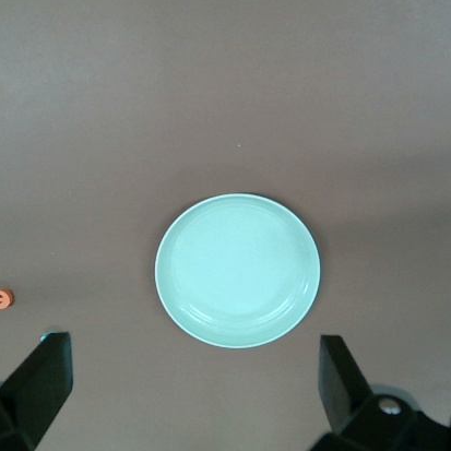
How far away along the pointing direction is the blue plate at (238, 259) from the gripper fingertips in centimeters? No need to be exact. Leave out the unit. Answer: 36
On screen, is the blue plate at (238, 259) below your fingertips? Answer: no
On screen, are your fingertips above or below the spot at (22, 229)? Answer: below
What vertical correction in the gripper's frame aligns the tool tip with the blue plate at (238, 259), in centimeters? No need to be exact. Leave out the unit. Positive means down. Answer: 7
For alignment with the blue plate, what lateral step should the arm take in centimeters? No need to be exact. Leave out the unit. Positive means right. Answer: 3
